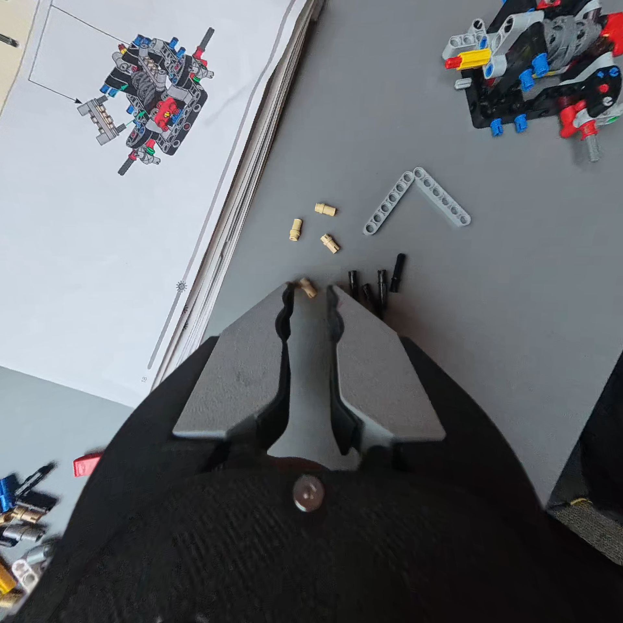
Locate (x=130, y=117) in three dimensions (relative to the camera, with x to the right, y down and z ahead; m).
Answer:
(-0.101, -0.109, 0.147)

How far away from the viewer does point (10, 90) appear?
0.143 m

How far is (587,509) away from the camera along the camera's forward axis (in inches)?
31.04

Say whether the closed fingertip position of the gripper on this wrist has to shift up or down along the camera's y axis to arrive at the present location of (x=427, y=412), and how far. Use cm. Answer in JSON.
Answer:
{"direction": "down", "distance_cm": 4.2}

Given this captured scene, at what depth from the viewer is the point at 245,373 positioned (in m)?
0.080

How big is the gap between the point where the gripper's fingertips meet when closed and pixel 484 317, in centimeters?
11.1

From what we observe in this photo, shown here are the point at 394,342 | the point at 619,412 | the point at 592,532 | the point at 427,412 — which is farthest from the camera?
the point at 592,532

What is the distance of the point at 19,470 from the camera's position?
0.140m

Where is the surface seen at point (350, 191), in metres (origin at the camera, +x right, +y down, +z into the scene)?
(0.024, -0.074, 0.161)

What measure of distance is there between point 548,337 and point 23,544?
0.324 m

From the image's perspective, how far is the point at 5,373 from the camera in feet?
0.463

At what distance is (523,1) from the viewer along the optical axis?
0.132 meters

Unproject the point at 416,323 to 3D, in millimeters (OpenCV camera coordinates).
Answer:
(65, 7, 161)

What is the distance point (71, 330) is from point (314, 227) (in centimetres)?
14.8

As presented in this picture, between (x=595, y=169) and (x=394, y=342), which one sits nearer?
(x=394, y=342)

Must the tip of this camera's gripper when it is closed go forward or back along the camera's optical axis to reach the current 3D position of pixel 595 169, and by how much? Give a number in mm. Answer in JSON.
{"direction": "forward", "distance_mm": 21}

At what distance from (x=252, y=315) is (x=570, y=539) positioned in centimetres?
28.5

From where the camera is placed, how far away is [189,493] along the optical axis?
50 mm

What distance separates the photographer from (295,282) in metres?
0.156

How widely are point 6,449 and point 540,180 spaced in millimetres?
352

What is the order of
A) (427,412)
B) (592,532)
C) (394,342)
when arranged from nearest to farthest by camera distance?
1. (427,412)
2. (394,342)
3. (592,532)

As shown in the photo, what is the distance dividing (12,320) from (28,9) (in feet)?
0.550

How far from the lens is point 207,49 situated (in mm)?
144

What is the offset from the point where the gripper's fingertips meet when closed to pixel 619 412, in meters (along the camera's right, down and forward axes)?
(0.266, 0.102, 0.073)

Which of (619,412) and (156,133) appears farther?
(619,412)

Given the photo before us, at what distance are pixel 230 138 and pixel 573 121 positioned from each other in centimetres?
20.8

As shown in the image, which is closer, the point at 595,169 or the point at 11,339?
the point at 11,339
